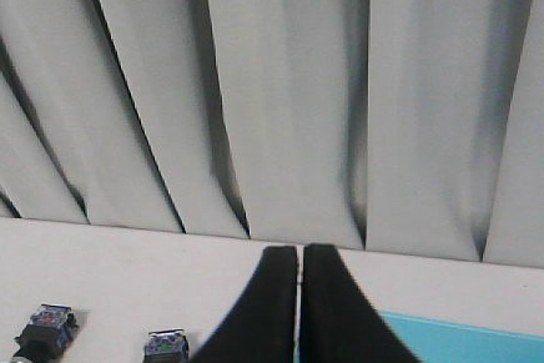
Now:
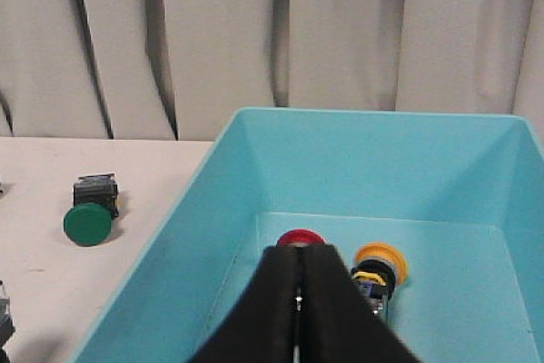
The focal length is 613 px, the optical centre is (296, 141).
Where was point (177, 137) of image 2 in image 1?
[250, 236]
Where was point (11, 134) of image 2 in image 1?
[87, 222]
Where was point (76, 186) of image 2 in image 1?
[147, 351]
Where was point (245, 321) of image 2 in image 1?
on the gripper
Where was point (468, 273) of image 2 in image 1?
out of view
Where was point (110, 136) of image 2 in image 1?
[182, 231]
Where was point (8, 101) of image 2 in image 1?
[80, 193]
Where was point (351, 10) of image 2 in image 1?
[439, 143]
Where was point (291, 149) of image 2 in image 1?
hidden
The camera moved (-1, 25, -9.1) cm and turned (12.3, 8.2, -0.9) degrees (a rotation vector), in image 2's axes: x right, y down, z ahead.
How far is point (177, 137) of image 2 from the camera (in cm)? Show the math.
Match in image 1: (250, 236)
Lens distortion: small
Corrected for the turn = (250, 236) rotated by (-12.3, -8.2, 0.9) degrees = (152, 380)
Parallax in y = 380 - 137 = 243 px
Pixels from centre = 380 - 141 = 239 px
Depth = (focal length * move down - pixels from centre * move ahead) / parallax = (613 * 25 - 239 * (-9.1)) / 243 = (15325 - (-2174.9)) / 243 = 17499.9 / 243 = 72.0 cm
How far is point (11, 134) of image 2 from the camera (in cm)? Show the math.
Match in image 1: (87, 222)
Lens distortion: small
Corrected for the turn = (87, 222) rotated by (-12.3, -8.2, 0.9) degrees = (-35, 368)
Parallax in y = 368 - 134 = 234 px
Pixels from centre = 368 - 141 = 227 px
Depth = (focal length * move down - pixels from centre * move ahead) / parallax = (613 * 25 - 227 * (-9.1)) / 234 = (15325 - (-2065.7)) / 234 = 17390.7 / 234 = 74.3 cm
